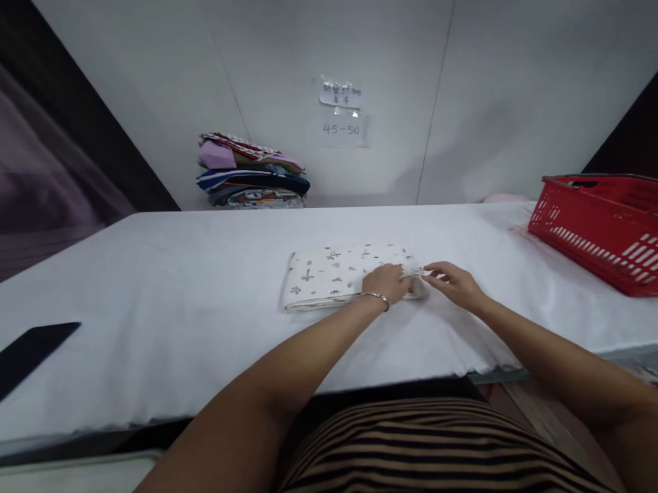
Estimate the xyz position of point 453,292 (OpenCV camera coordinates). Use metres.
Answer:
(0.217, 0.106, 0.334)

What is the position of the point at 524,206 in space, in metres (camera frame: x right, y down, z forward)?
(0.915, -0.254, 0.835)

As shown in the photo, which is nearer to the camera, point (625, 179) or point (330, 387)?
point (330, 387)

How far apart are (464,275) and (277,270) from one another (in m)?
0.418

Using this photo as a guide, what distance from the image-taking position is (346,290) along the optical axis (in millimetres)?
442

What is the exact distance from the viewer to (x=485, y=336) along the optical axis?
13.48 inches

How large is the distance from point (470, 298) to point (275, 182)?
1.018 m

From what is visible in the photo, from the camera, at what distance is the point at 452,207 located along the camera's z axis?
0.895m

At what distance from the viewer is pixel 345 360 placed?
354mm

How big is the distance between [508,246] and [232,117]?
1.357 metres

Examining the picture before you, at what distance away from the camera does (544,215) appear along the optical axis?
1.819 feet

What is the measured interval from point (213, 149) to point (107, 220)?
1010 mm

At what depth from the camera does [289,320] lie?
1.481ft

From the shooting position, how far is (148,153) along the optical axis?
4.001 ft

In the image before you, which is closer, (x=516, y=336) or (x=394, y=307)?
(x=516, y=336)

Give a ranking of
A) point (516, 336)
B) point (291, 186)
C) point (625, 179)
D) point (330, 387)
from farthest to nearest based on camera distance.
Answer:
1. point (291, 186)
2. point (625, 179)
3. point (330, 387)
4. point (516, 336)

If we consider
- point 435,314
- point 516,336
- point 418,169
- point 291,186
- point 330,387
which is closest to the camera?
point 516,336

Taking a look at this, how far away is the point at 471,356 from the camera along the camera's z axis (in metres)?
0.316

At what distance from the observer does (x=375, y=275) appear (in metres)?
0.409

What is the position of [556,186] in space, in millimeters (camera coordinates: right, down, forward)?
(648, -232, 488)

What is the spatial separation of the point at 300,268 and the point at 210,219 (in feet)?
1.989

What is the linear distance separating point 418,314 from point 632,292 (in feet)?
1.741

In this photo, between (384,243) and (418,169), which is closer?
(384,243)
